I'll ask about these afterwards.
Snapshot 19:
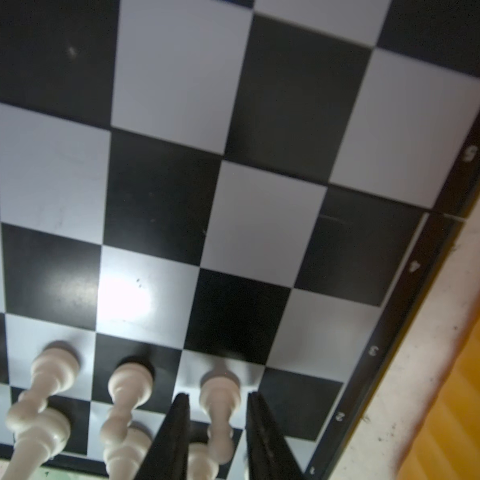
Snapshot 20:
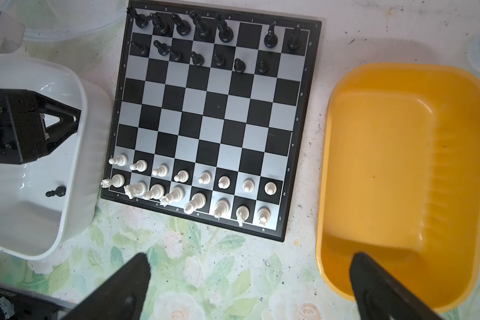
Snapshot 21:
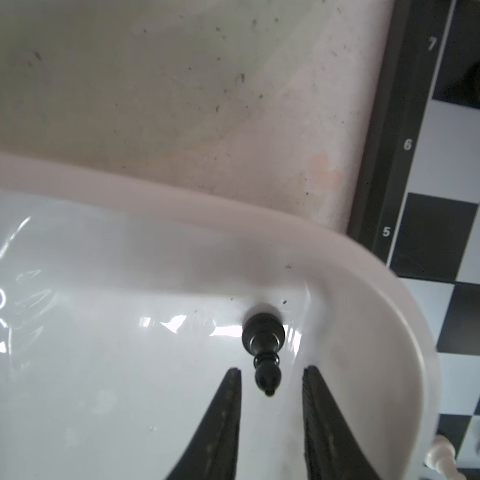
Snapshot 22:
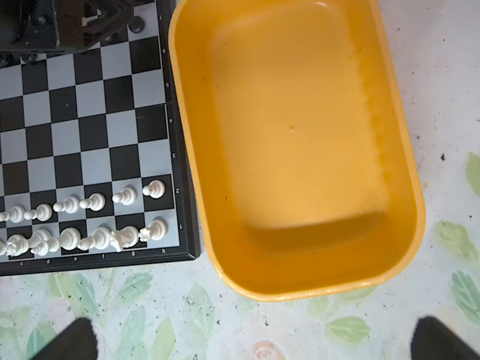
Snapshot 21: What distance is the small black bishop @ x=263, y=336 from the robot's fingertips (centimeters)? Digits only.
2.4
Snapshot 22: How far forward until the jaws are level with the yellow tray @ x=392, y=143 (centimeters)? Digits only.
16.5
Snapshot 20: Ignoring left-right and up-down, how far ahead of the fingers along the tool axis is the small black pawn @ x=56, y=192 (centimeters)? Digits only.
20.3
